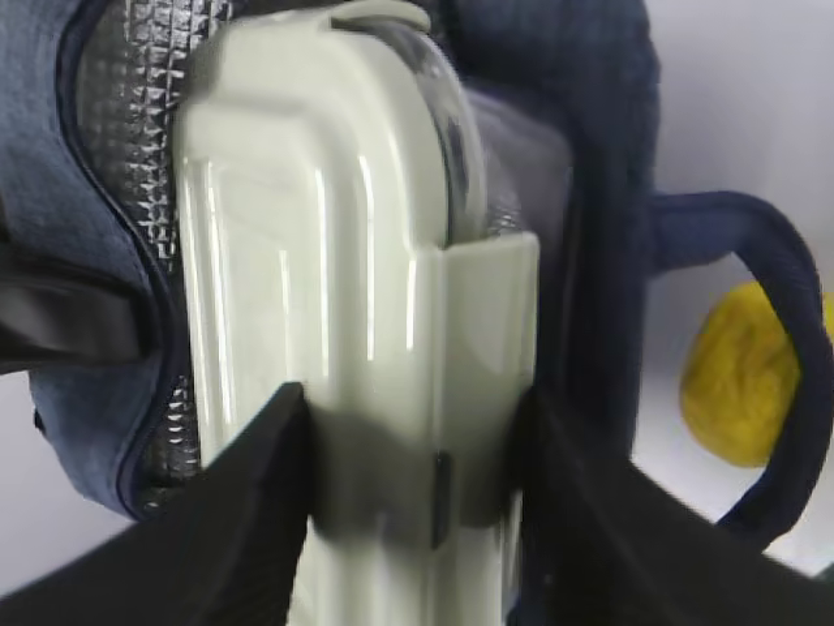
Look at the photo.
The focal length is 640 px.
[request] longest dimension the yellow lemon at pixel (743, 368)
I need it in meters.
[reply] 0.055 meters.
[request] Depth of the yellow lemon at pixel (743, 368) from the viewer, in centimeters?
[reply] 20.2 centimeters.
